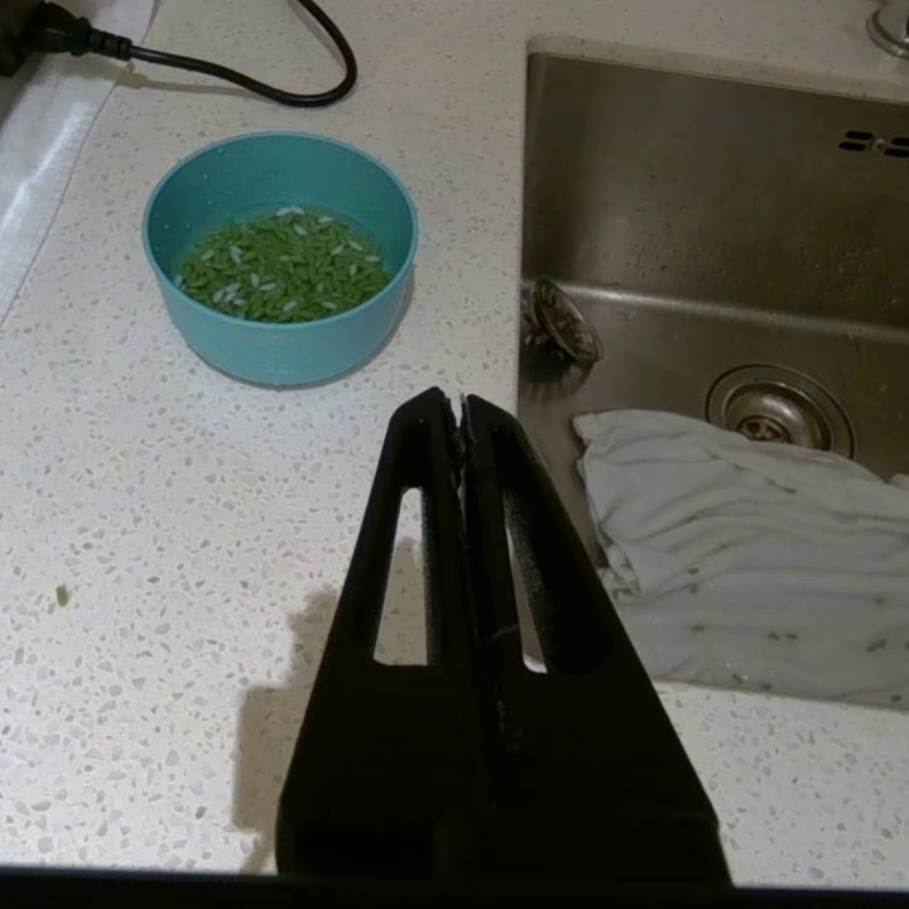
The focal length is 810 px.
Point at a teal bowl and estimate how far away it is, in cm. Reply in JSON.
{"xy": [259, 172], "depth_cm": 34.5}
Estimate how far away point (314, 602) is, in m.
0.298
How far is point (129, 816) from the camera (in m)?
0.253
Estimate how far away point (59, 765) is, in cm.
26.1
